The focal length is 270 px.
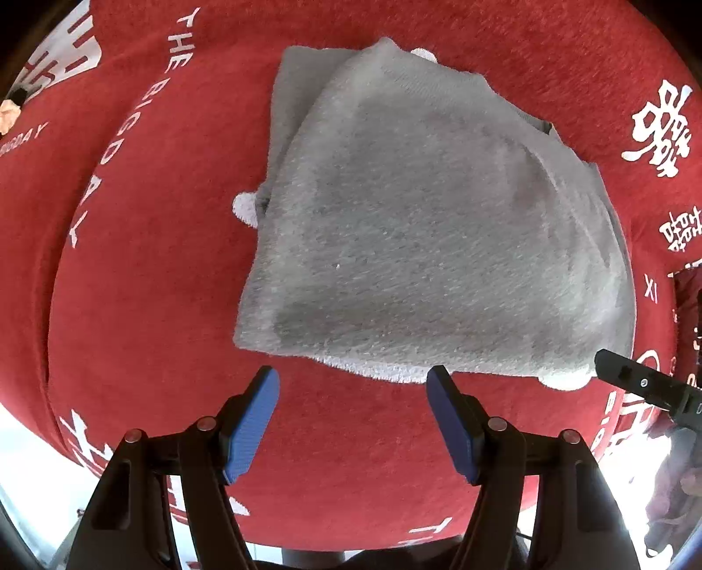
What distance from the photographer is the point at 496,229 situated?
0.16m

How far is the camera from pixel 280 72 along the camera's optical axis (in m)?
0.15

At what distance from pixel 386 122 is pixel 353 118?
0.03m

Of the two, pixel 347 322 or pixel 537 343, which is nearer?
pixel 347 322

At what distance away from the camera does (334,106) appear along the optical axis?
0.431 ft

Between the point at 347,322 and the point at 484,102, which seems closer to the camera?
the point at 347,322

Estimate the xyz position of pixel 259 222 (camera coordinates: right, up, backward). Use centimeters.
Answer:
(-5.4, 4.4, -14.7)

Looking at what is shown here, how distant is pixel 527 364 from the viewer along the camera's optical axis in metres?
0.16

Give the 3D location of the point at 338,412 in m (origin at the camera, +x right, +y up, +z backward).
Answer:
(-0.008, -0.068, -0.151)

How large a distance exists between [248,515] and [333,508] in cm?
6.5

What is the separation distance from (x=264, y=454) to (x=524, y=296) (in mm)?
203

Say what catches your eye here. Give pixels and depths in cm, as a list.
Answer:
- red cloth (145, 307): 13.6 cm

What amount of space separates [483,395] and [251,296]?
16.8cm

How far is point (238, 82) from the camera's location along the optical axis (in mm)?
166

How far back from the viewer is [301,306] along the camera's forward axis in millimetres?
137

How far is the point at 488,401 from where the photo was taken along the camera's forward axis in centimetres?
17.4

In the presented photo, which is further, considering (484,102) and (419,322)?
(484,102)

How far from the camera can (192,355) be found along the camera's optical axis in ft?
0.46
